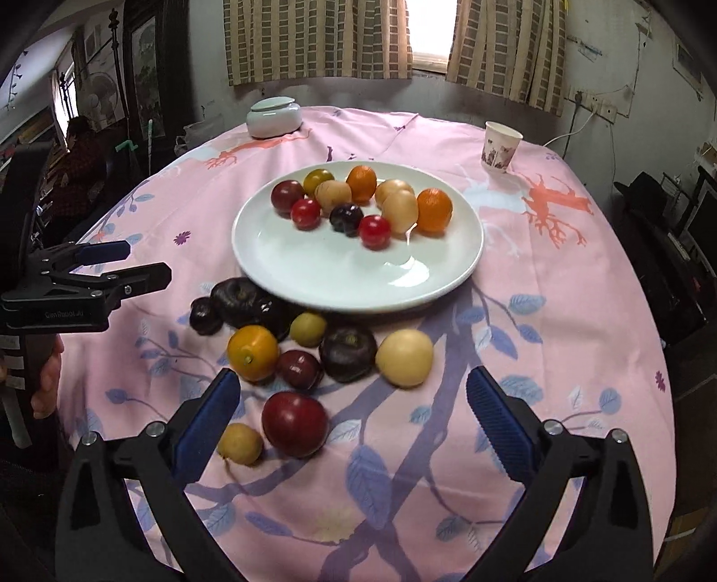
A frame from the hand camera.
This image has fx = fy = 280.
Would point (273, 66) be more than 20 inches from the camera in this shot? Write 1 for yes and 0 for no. 1
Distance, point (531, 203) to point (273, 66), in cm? The distance is about 127.3 centimeters.
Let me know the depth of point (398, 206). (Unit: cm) Roughly 25.5 centimeters.
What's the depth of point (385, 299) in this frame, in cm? 22.4 centimeters from the camera.
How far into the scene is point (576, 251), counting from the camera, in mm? Somewhere near 269 millimeters.
